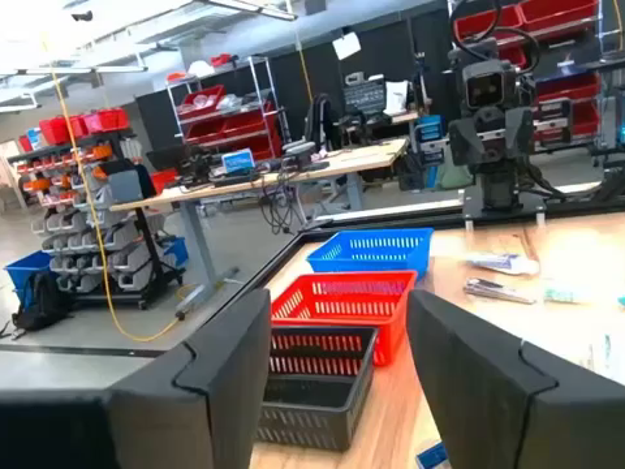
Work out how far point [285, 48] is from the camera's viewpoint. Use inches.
It's 172 in away.

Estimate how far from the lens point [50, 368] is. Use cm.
Around 243 cm.

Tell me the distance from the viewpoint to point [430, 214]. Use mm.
Somewhere near 799 mm.

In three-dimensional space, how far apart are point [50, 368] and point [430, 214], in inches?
Around 100 in.

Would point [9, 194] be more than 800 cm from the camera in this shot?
No

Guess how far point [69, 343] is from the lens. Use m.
Roughly 2.71 m.

